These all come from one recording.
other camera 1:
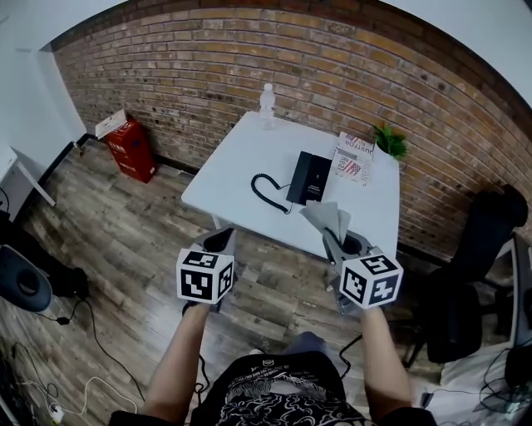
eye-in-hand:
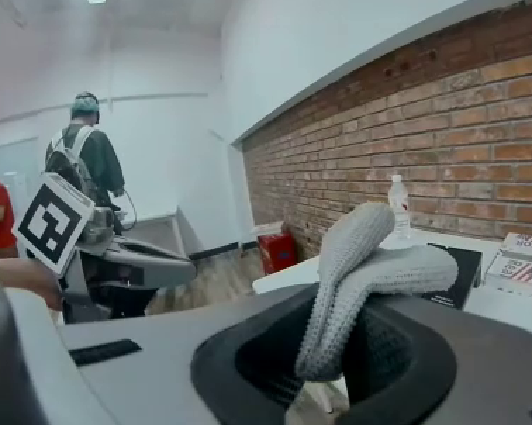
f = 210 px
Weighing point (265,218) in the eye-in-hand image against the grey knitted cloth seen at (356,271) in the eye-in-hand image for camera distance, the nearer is the grey knitted cloth seen at (356,271) in the eye-in-hand image.
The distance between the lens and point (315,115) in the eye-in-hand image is 1.124 m.
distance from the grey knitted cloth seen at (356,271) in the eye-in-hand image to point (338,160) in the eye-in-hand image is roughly 1.046 m
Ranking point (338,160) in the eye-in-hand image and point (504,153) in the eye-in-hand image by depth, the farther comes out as point (338,160) in the eye-in-hand image.
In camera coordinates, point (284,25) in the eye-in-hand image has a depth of 0.970 m.
